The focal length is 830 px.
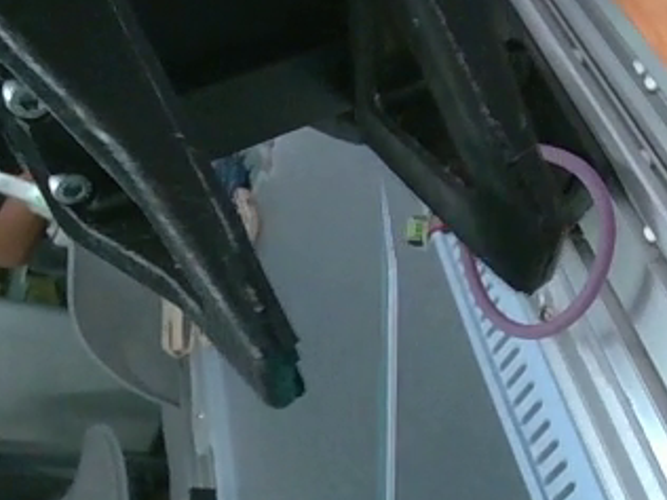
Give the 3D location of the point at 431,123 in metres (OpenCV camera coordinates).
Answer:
(0.018, -0.023, 0.157)

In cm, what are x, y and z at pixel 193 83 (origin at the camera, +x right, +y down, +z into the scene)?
(-2.7, -3.2, 16.5)

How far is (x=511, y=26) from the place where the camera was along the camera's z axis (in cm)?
45.8

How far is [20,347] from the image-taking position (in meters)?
3.03

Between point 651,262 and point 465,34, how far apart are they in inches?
9.77

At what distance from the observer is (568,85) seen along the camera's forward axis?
409 millimetres

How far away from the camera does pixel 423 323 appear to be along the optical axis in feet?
1.61

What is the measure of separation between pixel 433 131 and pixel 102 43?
2.49 inches

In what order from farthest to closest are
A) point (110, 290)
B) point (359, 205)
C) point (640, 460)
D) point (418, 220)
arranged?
point (110, 290) → point (359, 205) → point (418, 220) → point (640, 460)

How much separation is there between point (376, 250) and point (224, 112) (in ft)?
1.30

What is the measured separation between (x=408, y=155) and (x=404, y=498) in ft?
1.17

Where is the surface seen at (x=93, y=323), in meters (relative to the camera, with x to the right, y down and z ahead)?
(-0.270, 0.085, 0.953)

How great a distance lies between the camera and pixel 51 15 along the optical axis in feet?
0.38

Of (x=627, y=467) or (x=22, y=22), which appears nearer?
(x=22, y=22)

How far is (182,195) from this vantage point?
110 mm

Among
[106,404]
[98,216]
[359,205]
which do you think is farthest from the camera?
[106,404]

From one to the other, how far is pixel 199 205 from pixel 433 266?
39.2 cm

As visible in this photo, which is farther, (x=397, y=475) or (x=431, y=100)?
(x=397, y=475)

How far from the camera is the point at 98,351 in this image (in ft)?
3.05

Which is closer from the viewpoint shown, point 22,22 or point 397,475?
point 22,22

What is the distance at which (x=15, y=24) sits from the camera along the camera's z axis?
0.12m

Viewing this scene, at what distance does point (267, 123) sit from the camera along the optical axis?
18.0 centimetres

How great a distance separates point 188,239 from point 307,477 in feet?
1.68
